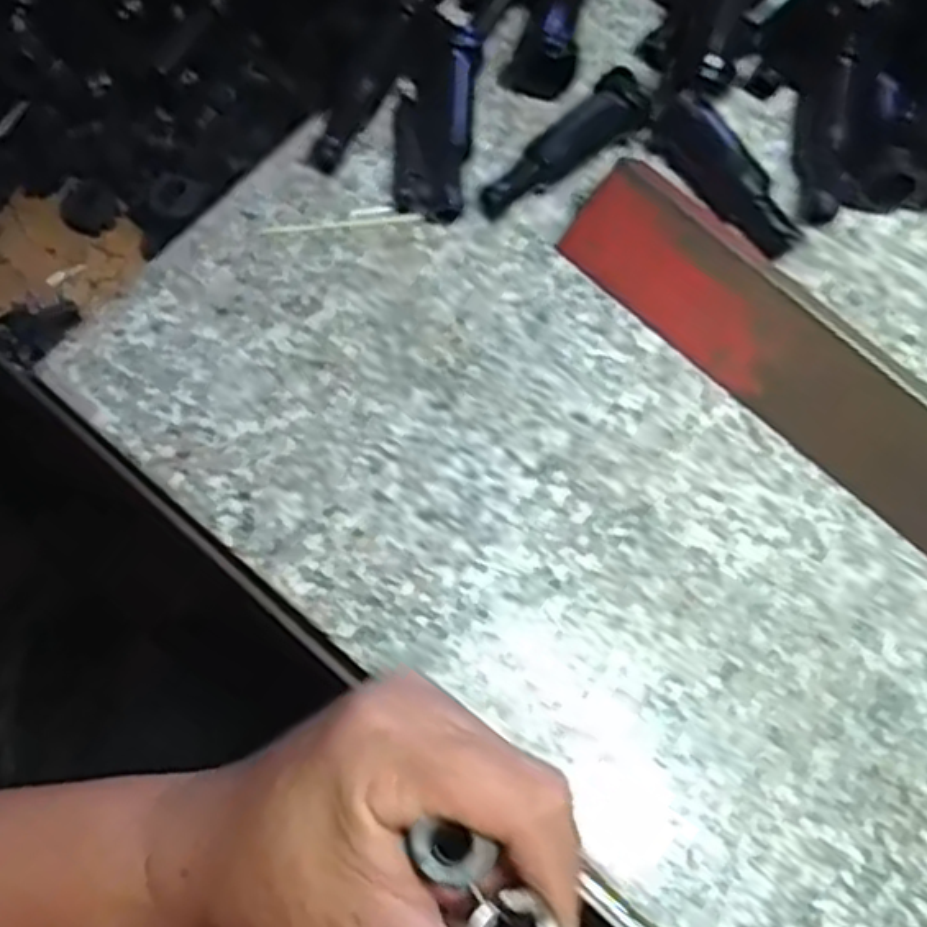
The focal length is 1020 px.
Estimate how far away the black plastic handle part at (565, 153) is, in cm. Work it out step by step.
Endpoints: (490, 221), (642, 83)
Actual size ≈ 7.2 cm
Apparent size = √((642 - 490)² + (221 - 83)²) = 205 px
Distance = focal length × actual size / apparent size = 1020 × 7.2 / 205 = 35.8 cm
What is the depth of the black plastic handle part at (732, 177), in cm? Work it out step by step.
Endpoints: (662, 110), (797, 241)
Actual size ≈ 6.5 cm
Apparent size = √((797 - 662)² + (241 - 110)²) = 188 px
Distance = focal length × actual size / apparent size = 1020 × 6.5 / 188 = 35.3 cm
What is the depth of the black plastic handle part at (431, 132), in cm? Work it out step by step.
Endpoints: (446, 18), (423, 220)
Actual size ≈ 7.2 cm
Apparent size = √((446 - 423)² + (220 - 18)²) = 203 px
Distance = focal length × actual size / apparent size = 1020 × 7.2 / 203 = 36.2 cm
